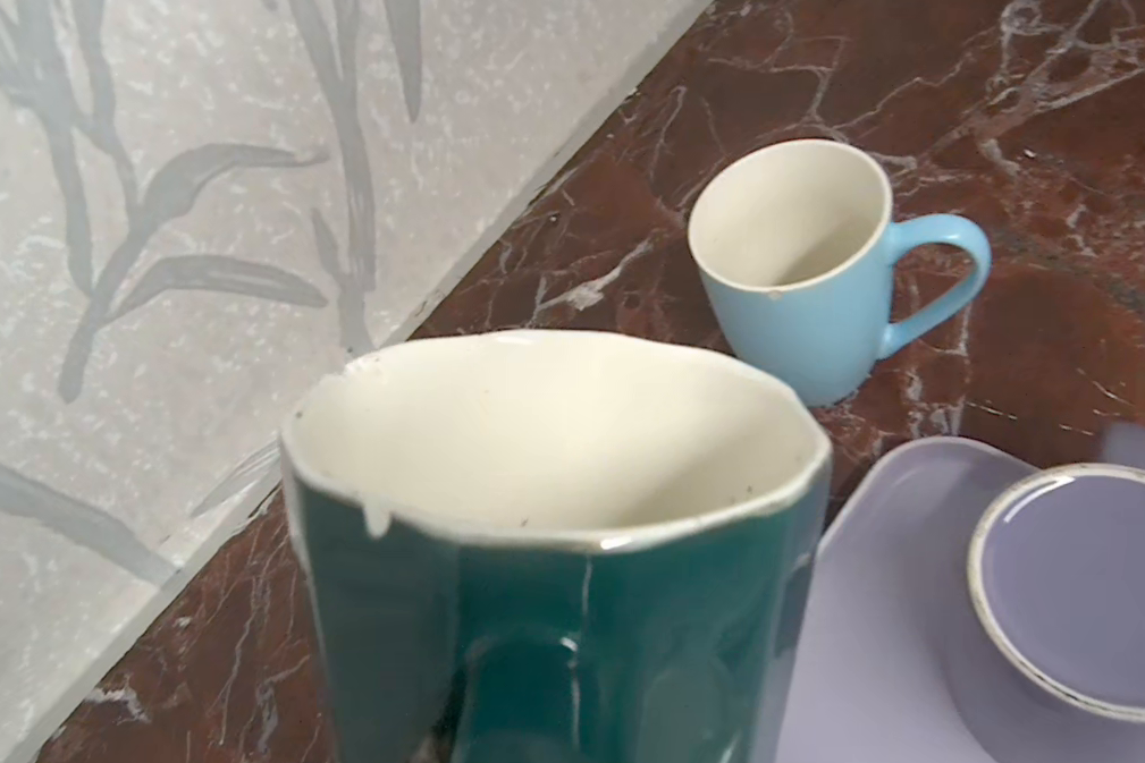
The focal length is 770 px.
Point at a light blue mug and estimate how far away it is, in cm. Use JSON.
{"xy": [793, 236], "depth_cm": 37.3}
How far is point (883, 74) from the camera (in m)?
0.496
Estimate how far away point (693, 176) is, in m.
0.519
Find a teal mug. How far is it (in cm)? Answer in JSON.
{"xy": [581, 458], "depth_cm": 15.4}
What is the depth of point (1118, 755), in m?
0.224
